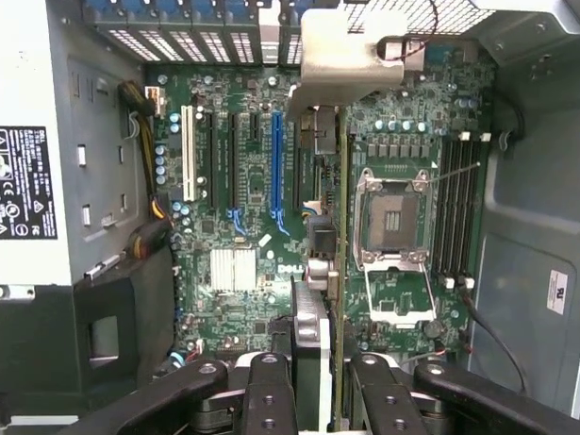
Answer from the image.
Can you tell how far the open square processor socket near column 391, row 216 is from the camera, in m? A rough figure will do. About 0.37 meters from the camera.
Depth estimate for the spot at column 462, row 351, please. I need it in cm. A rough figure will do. Approximately 40 centimeters.
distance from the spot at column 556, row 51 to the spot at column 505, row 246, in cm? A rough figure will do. Around 17 centimeters, point to point.
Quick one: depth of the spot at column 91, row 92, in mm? I'd estimate 242 millimeters.
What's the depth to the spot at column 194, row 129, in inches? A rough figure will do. 14 inches.
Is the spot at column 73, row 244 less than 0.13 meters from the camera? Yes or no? No.
